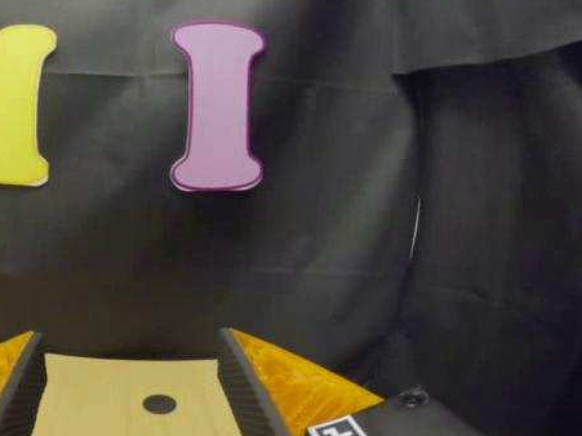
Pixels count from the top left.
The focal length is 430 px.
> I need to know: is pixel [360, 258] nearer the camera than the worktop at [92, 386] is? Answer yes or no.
no
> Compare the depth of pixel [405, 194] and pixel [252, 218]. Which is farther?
pixel [405, 194]
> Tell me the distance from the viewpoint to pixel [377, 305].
approx. 37.5in
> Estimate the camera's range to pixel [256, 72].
approx. 28.8in
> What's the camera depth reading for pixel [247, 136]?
approx. 29.0in
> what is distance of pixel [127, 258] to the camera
approx. 28.2in
